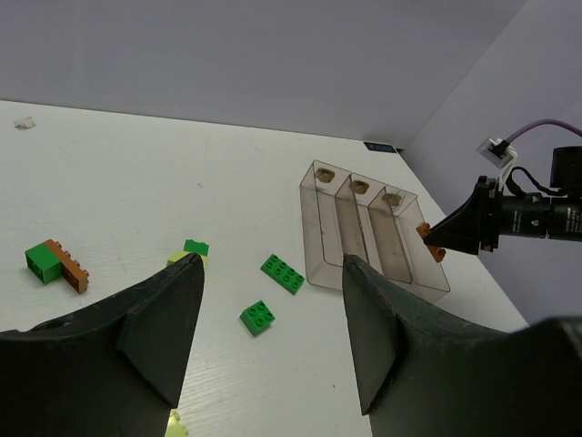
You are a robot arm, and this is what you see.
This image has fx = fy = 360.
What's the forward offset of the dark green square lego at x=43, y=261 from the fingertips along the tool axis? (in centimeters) Approximately 12.4 centimeters.
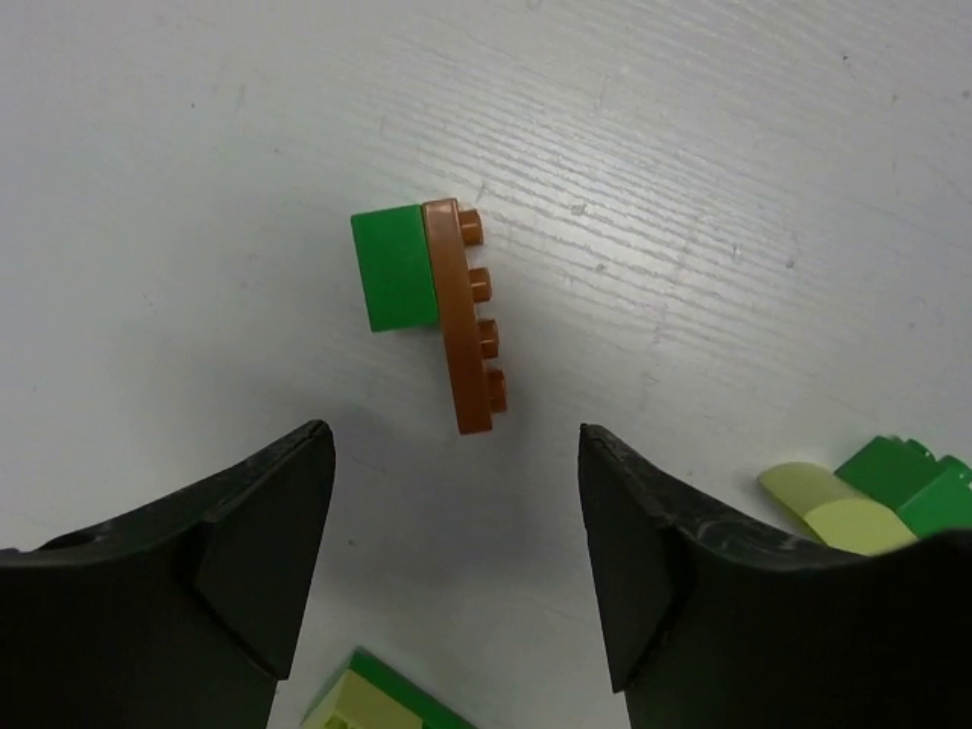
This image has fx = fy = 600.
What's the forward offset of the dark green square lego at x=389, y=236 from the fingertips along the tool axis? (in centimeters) Approximately 4.5 centimeters.
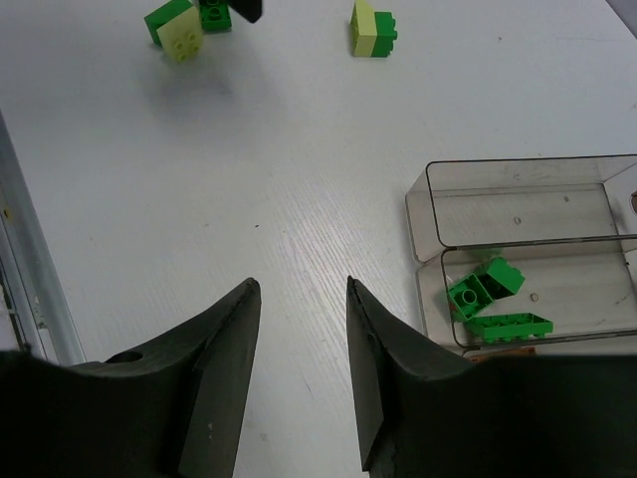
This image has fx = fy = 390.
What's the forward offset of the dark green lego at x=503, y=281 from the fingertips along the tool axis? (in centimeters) Approximately 10.8 centimeters.
